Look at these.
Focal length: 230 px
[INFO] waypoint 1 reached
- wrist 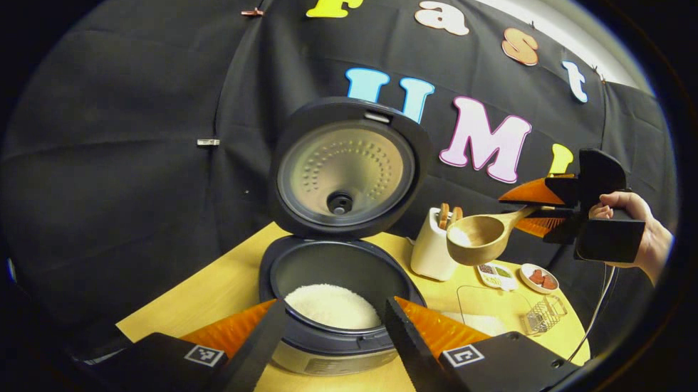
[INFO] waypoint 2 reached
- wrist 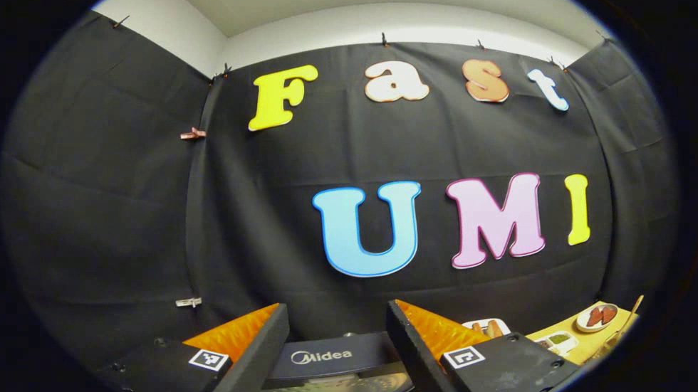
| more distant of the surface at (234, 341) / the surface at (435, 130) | The surface at (435, 130) |
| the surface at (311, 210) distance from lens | 0.694 m |
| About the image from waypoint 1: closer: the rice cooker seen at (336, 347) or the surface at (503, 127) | The rice cooker seen at (336, 347) |
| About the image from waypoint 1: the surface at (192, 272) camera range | 0.781 m |
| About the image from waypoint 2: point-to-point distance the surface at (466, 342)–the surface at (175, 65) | 1.210 m |
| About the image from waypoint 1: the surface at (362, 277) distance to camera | 0.377 m |
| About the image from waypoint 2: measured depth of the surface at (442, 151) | 0.669 m |
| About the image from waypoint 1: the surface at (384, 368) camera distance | 0.268 m |
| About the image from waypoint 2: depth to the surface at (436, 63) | 0.758 m |
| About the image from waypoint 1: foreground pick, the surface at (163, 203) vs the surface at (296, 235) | The surface at (296, 235) |
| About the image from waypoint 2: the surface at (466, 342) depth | 0.074 m |
